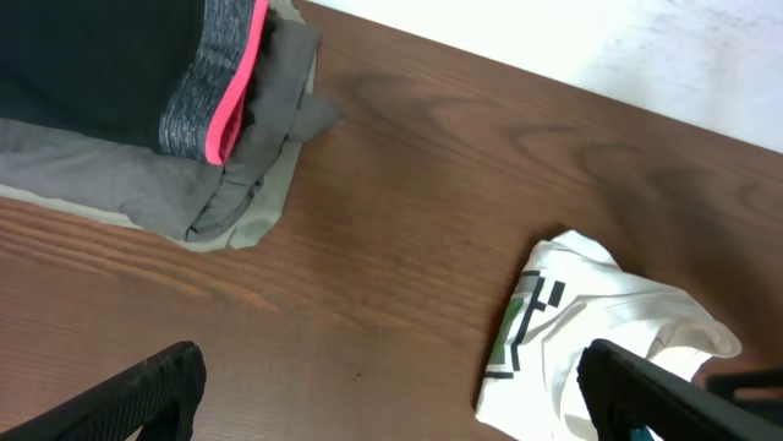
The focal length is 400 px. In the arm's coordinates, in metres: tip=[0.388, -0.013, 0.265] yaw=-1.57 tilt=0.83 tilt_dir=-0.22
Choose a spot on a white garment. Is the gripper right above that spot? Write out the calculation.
White garment: pixel (580, 301)
Spot straight below the gripper: (316, 363)
Offset right in the picture: about 0.223 m
Offset up in the picture: about 0.054 m
Picture right, in the arm's axes = (cos(yaw), sin(yaw)) = (cos(-1.57), sin(-1.57)) = (0.001, -1.000)
Picture up, in the arm's axes = (-sin(yaw), cos(yaw)) = (1.000, 0.001)
Move = offset right * picture right + offset up * picture up = 0.223 * (0.001, -1.000) + 0.054 * (1.000, 0.001) = (0.054, -0.223) m
Goal = tip + move = (0.388, -0.013) + (0.054, -0.223) = (0.442, -0.236) m
Distance to move = sqrt(0.054^2 + (-0.223)^2) = 0.229 m
Lined up (within 0.02 m)? 0.229 >= 0.02, so no
